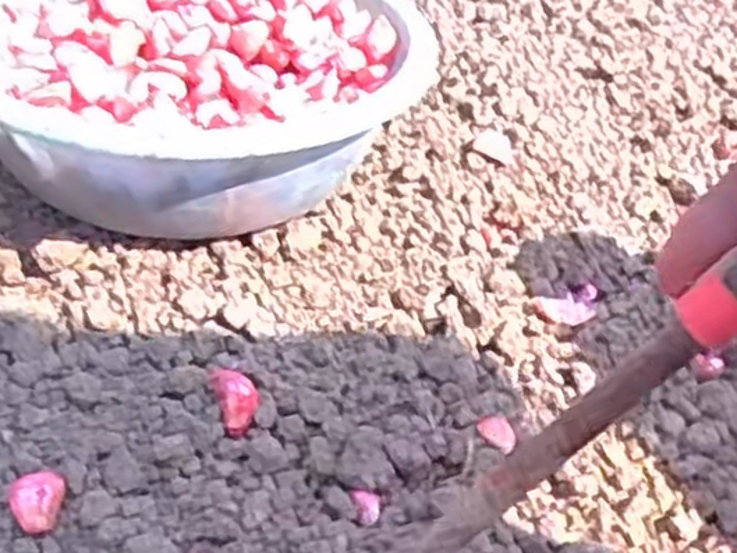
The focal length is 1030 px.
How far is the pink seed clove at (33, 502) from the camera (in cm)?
47.7
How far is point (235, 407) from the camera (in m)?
0.53
